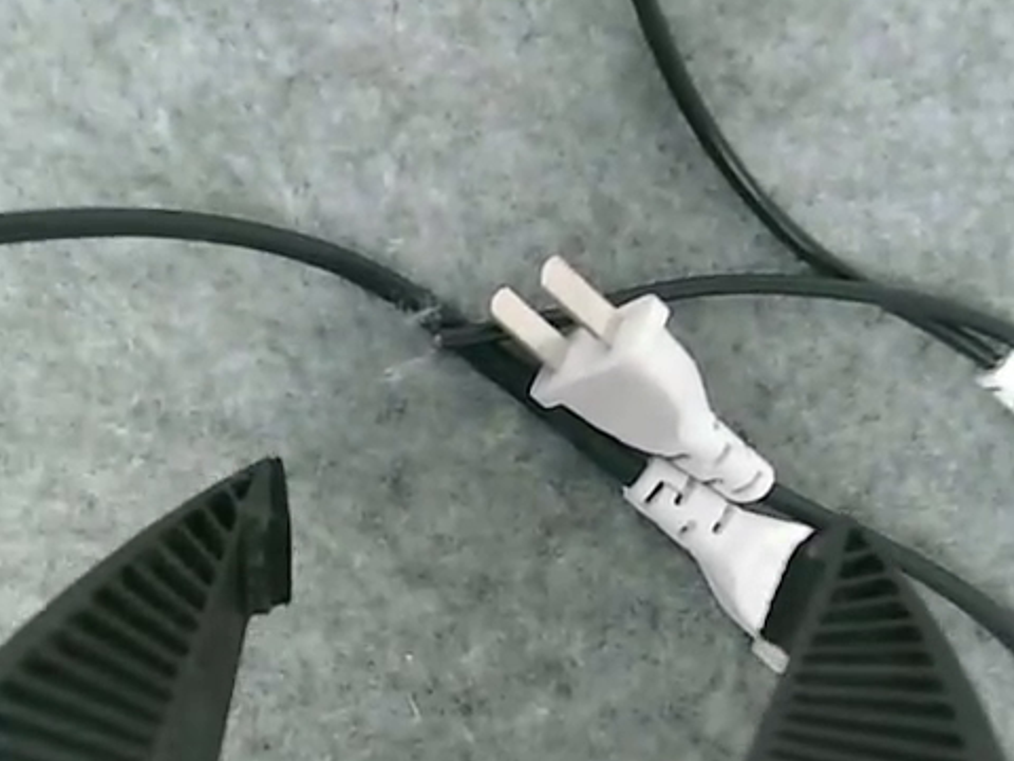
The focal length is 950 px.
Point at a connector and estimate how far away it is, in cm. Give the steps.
Location: (620, 373)
Edge pixels: (610, 435), (667, 323)
Size in the image = sqrt((667 - 610)^2 + (435 - 323)^2) = 126 px
Physical size ≈ 2.1 cm
Distance = focal length * physical size / size in the image = 950 * 2.1 / 126 = 15.8 cm
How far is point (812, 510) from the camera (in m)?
0.162
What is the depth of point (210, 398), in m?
0.156
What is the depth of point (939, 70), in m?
0.177
